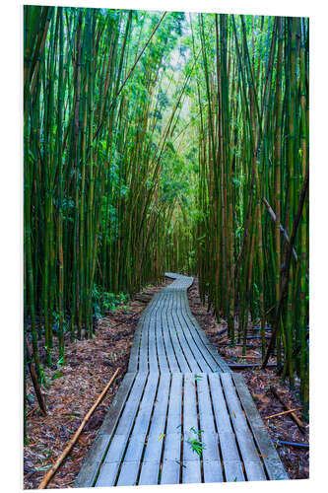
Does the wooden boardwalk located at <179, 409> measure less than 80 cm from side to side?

Nope.

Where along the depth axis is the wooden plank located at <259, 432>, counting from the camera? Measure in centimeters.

Around 340.4 cm.

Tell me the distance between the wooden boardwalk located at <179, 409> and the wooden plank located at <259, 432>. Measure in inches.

Around 25.5 in.

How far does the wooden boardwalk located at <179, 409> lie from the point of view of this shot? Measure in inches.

Around 147.8 in.

